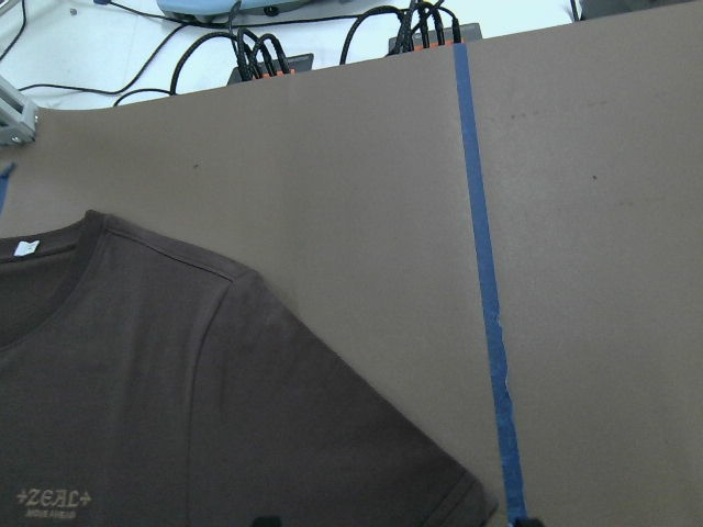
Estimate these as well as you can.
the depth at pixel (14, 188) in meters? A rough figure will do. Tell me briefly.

It's roughly 0.44 m from the lens.

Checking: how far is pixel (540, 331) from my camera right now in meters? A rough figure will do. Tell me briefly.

Maybe 0.30 m.

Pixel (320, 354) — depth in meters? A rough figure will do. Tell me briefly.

Its depth is about 0.33 m.

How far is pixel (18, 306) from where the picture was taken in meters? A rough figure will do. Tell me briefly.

0.39 m, roughly.

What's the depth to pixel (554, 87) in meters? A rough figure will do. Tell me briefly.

Roughly 0.37 m.

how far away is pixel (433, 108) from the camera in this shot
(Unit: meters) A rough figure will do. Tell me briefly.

Estimated at 0.38 m.

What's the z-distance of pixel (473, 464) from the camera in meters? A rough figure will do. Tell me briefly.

It's 0.28 m away.

